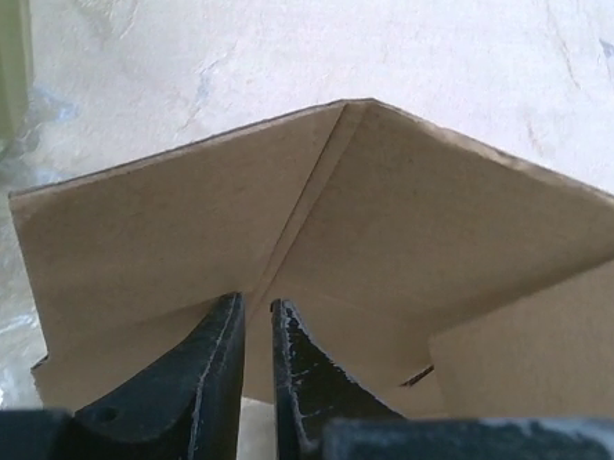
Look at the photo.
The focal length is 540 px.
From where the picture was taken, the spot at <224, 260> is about 14.2 centimeters away.
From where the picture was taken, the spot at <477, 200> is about 12.2 centimeters away.
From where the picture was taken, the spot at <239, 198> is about 12.6 centimeters away.
